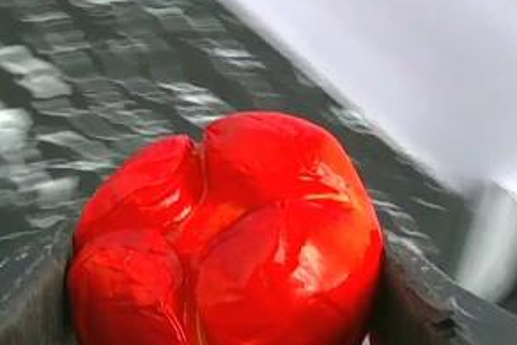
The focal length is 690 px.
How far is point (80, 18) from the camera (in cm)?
54.8
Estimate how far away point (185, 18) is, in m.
0.605
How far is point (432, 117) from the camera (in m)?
0.711
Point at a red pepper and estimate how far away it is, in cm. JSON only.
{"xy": [223, 278], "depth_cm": 11.2}
